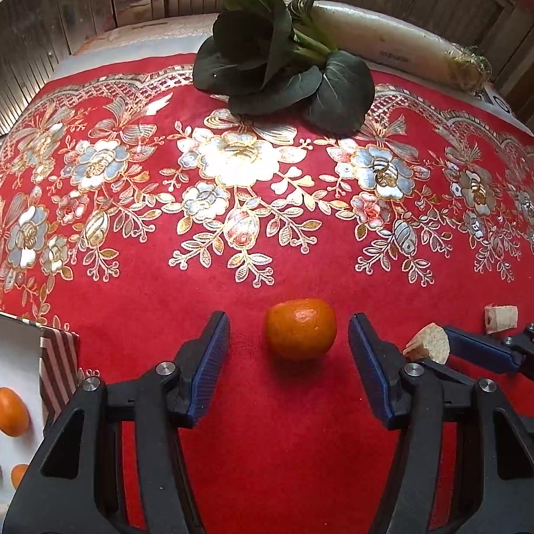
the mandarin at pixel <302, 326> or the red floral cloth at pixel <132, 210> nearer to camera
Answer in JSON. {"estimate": "mandarin"}
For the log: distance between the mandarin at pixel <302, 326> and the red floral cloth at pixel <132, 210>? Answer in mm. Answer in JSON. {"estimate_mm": 124}
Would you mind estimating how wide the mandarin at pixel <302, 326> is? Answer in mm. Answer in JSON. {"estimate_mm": 32}
